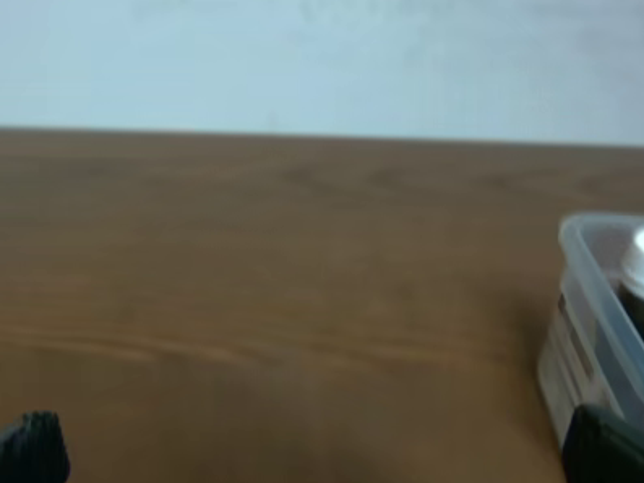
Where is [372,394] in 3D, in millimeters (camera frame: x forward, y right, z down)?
(299, 28, 87)

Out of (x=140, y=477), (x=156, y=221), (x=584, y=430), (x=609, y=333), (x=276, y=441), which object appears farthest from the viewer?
(x=156, y=221)

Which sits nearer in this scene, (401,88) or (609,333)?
(609,333)

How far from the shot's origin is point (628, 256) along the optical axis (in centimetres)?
23.0

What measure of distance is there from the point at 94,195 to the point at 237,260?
173mm

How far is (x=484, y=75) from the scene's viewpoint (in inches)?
21.99

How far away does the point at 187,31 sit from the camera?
540 millimetres

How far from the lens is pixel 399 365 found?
319 millimetres

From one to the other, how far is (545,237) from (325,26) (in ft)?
0.972

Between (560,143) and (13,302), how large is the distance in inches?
22.02

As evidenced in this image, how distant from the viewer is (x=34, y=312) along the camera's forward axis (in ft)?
1.136

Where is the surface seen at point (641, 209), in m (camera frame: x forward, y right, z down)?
(0.489, 0.292, -0.029)

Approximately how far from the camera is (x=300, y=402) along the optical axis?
0.293 m

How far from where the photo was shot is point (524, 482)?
0.258m

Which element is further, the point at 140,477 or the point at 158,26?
the point at 158,26

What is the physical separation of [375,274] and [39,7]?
1.450ft

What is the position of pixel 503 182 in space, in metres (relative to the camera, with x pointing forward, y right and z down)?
(0.525, 0.178, -0.058)

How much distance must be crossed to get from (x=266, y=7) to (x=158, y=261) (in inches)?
11.36

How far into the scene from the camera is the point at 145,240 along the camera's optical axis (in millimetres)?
422

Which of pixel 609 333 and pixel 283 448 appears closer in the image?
pixel 609 333

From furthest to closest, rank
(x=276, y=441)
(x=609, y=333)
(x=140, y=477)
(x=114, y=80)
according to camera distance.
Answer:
(x=114, y=80)
(x=276, y=441)
(x=140, y=477)
(x=609, y=333)

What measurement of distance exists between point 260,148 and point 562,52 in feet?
1.071

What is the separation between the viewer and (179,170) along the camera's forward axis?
1.724 ft
